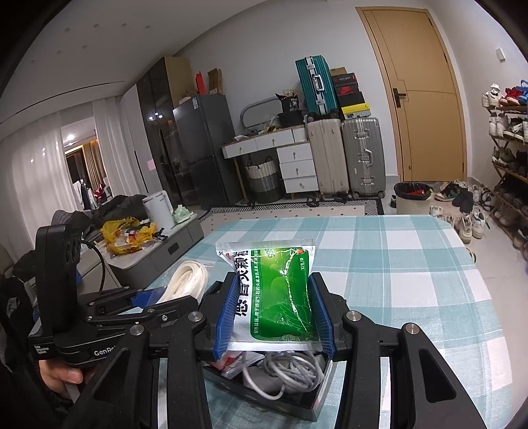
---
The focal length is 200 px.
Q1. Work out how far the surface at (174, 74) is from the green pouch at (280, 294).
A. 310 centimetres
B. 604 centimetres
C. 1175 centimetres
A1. A

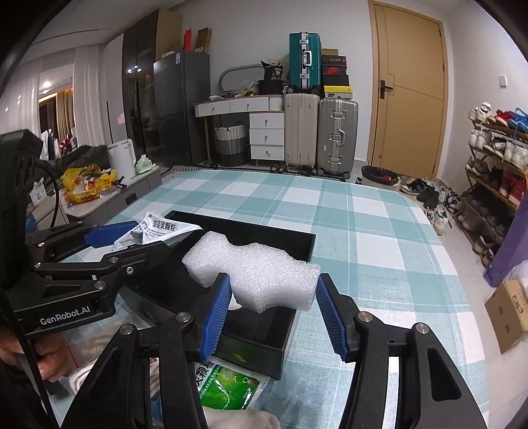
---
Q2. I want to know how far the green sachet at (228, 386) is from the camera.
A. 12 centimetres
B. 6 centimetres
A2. A

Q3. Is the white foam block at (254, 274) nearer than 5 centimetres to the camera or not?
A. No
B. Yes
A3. A

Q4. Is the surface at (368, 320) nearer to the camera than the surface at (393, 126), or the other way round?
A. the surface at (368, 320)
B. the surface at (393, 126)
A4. A

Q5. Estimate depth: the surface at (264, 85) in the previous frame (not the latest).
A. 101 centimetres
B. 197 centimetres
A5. B

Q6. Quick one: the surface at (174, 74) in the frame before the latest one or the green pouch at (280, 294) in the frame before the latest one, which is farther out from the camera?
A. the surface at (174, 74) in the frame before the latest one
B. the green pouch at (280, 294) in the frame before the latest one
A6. A

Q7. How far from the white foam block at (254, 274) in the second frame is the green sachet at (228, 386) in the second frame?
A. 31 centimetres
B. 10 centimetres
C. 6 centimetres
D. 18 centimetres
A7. B

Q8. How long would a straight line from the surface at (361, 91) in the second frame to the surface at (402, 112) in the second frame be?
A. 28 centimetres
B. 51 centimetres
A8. B

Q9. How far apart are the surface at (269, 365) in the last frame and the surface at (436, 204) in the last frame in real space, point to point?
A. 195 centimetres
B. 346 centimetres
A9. A

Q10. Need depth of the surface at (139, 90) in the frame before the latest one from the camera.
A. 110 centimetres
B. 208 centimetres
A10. B

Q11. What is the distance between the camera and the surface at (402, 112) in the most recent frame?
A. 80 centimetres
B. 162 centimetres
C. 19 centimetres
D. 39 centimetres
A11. B

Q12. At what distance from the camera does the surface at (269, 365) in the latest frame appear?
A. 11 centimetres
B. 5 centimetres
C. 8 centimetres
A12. A

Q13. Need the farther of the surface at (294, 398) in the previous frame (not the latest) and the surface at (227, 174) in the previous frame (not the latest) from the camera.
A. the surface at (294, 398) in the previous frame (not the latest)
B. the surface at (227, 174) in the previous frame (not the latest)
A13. B

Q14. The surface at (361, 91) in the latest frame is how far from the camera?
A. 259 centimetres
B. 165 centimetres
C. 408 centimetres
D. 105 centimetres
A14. B

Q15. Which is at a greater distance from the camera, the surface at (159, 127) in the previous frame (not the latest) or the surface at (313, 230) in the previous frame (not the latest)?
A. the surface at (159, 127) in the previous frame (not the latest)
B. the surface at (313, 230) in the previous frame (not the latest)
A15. A

